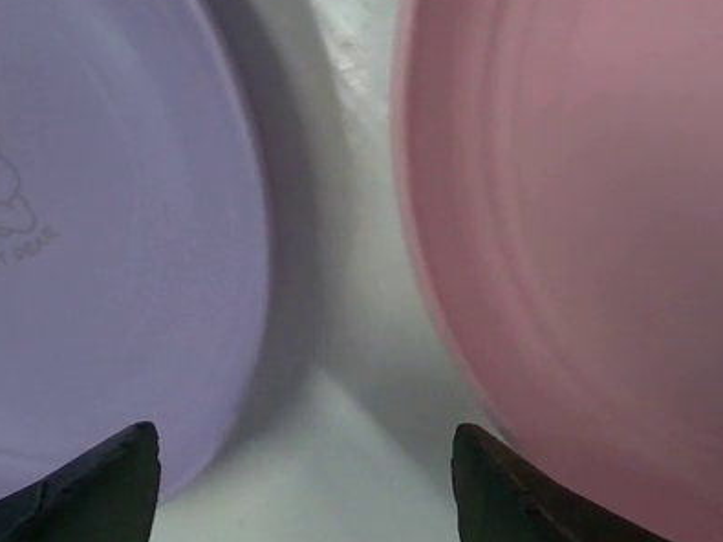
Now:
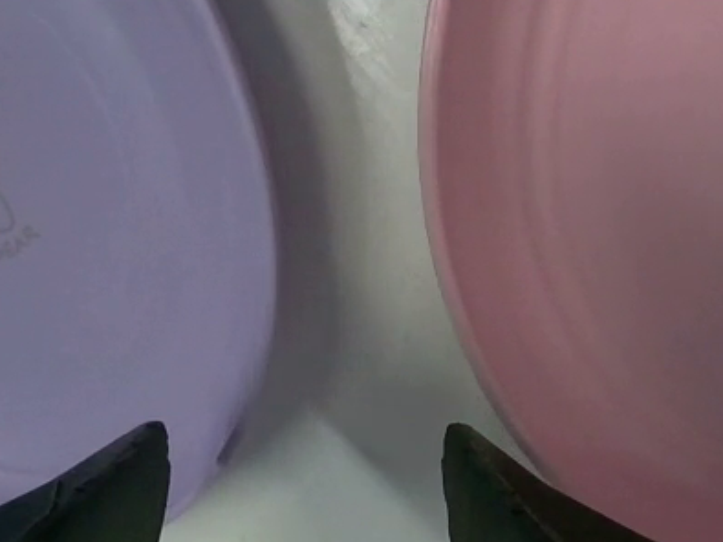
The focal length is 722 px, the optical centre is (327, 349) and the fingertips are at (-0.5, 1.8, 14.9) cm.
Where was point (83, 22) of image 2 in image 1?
[101, 43]
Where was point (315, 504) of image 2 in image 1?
[315, 491]
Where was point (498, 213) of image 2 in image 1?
[469, 212]
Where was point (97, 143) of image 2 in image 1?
[112, 152]
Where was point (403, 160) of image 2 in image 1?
[383, 166]
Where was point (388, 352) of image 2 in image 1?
[375, 340]
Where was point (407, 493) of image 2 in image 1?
[403, 481]
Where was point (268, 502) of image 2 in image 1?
[266, 488]
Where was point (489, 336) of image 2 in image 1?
[464, 319]
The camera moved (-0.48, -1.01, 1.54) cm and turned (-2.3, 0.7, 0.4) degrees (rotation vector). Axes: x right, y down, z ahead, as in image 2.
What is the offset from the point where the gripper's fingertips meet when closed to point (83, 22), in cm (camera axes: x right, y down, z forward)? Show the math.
Same point in image 1: (101, 43)
Lens distortion: small
With the camera's turn undone = (101, 43) rotated by (2.3, -0.7, -0.4) degrees = (85, 9)
Shift in y = 9 − 22 = -13 px
Pixels from centre = 9 − 349 = -340 px
Depth = (focal length × move down − pixels from centre × move ahead) ÷ shift = (722 × (-1.01) − (-340) × 1.54) ÷ (-13) = (-729.22 − (-523.6)) ÷ (-13) = -205.62 ÷ (-13) = 15.8 cm
Right of the camera = (x − centre x) × depth ÷ focal length = (83 − 327) × 15.8 ÷ 722 = -5.3 cm
Down from the camera = (y − centre y) × depth ÷ focal length = (22 − 349) × 15.8 ÷ 722 = -7.2 cm
From the fingertips = (right, down, depth) − fingertips = (-5.3, -7.2, 15.8) − (-0.5, 1.8, 14.9) = (-4.8, -9.0, 0.9) cm
Between the fingers? no
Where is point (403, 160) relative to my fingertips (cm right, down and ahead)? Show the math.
Same point in image 1: (383, 166)
Lens distortion: small
With the camera's turn undone = (383, 166) rotated by (2.3, -0.7, -0.4) degrees = (373, 135)
Shift in x = 373 − 403 = -30 px
Pixels from centre = 373 − 327 = 46 px
Depth = (focal length × move right − pixels from centre × move ahead) ÷ shift = (722 × (-0.48) − 46 × 1.54) ÷ (-30) = (-346.56 − 70.84) ÷ (-30) = -417.4 ÷ (-30) = 13.9 cm
Right of the camera = (x − centre x) × depth ÷ focal length = (403 − 327) × 13.9 ÷ 722 = 1.5 cm
Down from the camera = (y − centre y) × depth ÷ focal length = (160 − 349) × 13.9 ÷ 722 = -3.6 cm
From the fingertips = (right, down, depth) − fingertips = (1.5, -3.6, 13.9) − (-0.5, 1.8, 14.9) = (2.0, -5.4, -1.0) cm
Between the fingers? no
